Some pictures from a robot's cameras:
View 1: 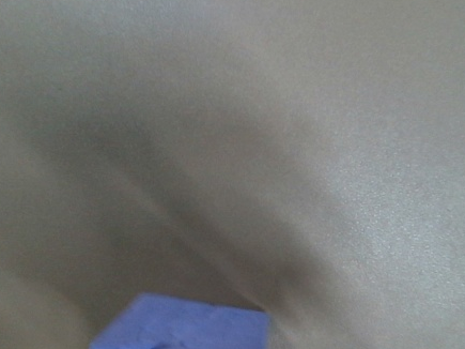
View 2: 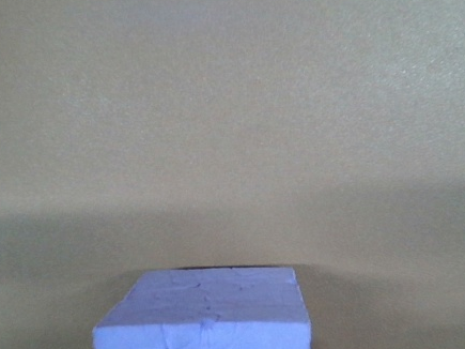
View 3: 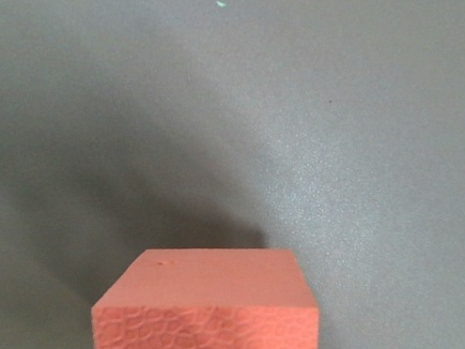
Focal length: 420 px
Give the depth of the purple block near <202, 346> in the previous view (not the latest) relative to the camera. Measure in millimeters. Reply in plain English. Close to 109 millimeters.
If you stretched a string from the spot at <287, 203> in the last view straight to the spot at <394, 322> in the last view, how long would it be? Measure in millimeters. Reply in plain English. Close to 77 millimeters.
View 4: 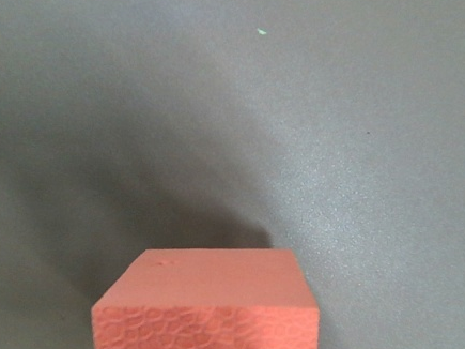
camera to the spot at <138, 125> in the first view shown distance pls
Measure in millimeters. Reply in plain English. Maybe 193 millimeters.
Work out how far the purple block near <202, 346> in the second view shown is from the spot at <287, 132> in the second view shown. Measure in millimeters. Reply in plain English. That's roughly 96 millimeters.
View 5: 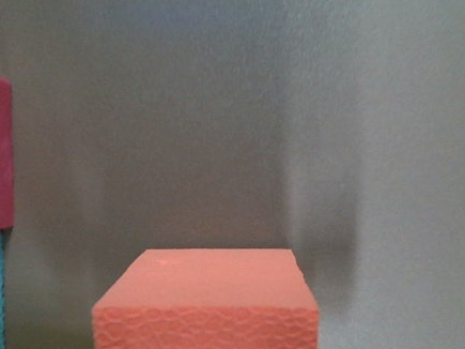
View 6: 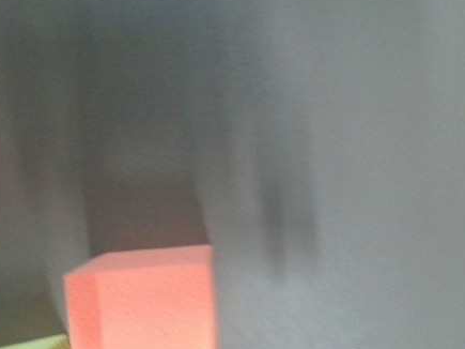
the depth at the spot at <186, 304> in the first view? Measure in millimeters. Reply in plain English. It's roughly 192 millimeters from the lens.
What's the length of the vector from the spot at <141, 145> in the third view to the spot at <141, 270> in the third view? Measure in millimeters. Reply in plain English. Somewhere around 68 millimeters.
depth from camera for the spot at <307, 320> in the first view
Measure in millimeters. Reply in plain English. Somewhere near 189 millimeters.
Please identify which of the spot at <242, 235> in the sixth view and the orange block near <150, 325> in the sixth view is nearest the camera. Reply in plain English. That's the orange block near <150, 325> in the sixth view.
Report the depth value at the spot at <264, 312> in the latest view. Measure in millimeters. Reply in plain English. 226 millimeters or so.
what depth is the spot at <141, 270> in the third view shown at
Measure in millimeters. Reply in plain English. 135 millimeters from the camera.
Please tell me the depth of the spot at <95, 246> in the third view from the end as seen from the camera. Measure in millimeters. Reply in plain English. The depth is 184 millimeters.
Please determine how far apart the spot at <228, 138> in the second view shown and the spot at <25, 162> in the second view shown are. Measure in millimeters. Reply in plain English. Straight line: 90 millimeters.
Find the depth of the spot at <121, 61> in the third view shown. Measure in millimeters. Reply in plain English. 185 millimeters from the camera.
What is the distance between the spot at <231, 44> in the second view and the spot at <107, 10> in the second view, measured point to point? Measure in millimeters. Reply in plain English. Around 53 millimeters, point to point.
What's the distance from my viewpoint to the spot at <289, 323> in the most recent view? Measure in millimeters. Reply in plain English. It's about 226 millimeters away.
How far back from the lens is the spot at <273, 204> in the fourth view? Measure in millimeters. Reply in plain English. 184 millimeters or so.
